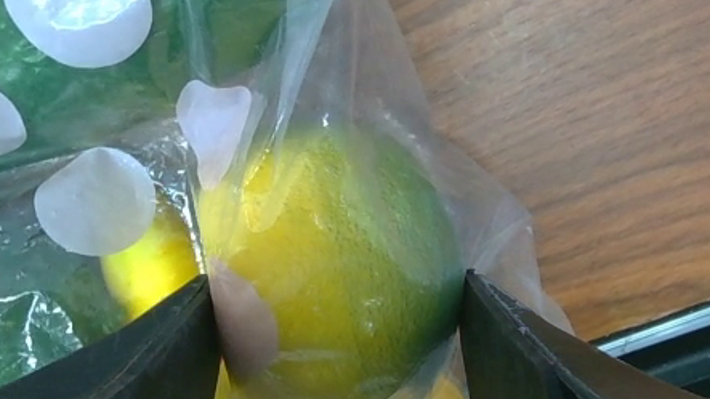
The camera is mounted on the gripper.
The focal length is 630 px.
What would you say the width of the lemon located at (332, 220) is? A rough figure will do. 45 millimetres
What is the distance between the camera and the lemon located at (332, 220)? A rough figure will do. 126 millimetres
